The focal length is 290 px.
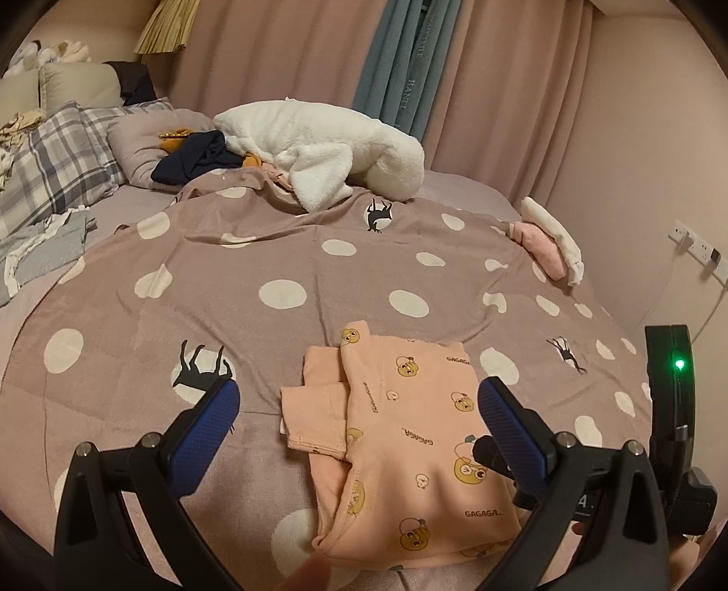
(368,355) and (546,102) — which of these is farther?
(546,102)

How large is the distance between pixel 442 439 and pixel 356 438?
0.287ft

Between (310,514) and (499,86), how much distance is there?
1702mm

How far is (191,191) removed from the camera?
500 millimetres

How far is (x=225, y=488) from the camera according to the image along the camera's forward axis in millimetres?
153

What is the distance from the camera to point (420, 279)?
0.509 m

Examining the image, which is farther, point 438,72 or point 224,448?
point 438,72

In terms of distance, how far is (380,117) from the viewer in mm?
1173

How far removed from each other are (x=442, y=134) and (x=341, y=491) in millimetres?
1468

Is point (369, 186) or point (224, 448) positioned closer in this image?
point (224, 448)

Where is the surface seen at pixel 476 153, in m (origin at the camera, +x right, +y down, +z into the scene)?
(0.592, -0.751, 1.282)

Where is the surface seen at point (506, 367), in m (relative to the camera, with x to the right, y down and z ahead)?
(0.200, 0.101, 0.356)

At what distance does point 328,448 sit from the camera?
168 millimetres

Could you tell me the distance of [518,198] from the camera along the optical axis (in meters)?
1.445

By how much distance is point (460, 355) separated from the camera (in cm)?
31.5

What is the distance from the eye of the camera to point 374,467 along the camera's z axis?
0.522 ft

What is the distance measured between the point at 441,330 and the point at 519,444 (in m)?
0.328

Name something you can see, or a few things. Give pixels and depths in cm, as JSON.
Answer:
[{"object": "polka-dot bed cover", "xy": [287, 273], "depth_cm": 41.8}]
